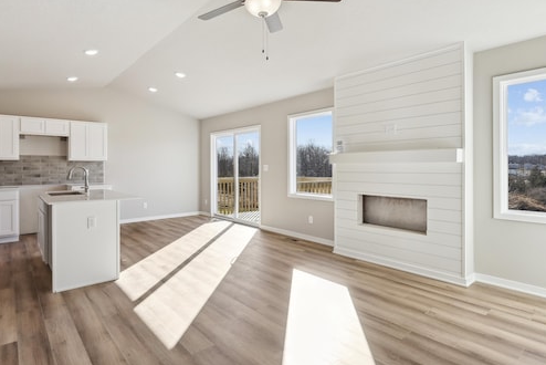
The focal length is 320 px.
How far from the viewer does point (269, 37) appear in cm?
382

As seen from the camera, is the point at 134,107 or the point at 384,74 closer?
the point at 384,74

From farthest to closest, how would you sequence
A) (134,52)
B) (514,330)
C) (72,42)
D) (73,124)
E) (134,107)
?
(134,107), (73,124), (134,52), (72,42), (514,330)

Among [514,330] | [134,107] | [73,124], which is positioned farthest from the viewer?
[134,107]

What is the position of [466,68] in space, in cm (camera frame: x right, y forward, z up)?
(205, 357, 123)

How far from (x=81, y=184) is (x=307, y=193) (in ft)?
14.7

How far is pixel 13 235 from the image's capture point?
489 cm

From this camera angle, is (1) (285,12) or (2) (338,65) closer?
(1) (285,12)

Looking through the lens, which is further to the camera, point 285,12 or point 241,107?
point 241,107

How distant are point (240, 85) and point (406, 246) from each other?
352 cm

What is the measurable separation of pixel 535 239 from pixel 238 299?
2987 millimetres

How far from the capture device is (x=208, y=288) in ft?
10.8

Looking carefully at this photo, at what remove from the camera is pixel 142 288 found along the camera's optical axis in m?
3.23

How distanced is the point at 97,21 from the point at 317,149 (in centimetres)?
371

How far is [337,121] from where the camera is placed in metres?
4.69

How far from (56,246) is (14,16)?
7.05ft

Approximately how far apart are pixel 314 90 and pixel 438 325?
3.72 metres

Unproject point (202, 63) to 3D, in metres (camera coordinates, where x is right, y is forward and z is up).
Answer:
(-1.08, 4.71, 1.81)

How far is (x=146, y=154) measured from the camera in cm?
709

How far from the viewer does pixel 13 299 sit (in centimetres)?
288

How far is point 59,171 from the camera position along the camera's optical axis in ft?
19.2

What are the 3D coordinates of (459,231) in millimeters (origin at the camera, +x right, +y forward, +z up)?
(1981, 3663, -522)

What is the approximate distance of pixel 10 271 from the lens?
142 inches
